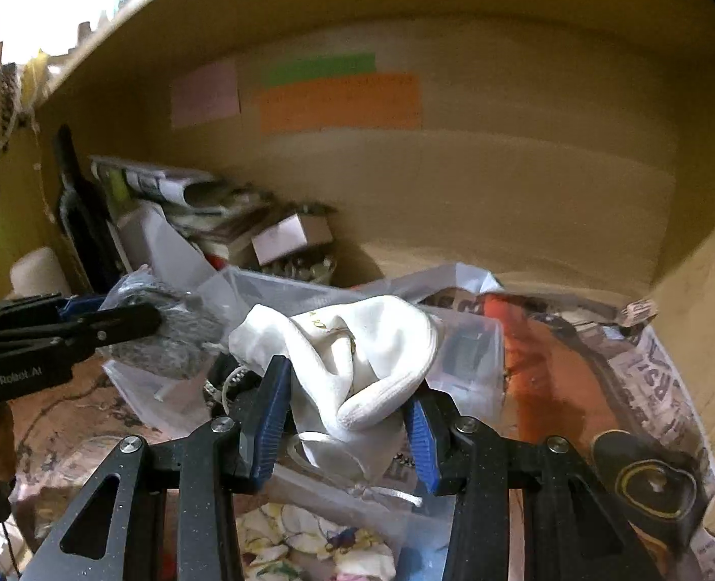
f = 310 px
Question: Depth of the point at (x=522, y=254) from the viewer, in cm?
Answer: 33 centimetres

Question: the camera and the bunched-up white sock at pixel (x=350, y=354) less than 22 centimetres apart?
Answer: yes

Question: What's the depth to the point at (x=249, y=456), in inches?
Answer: 3 inches

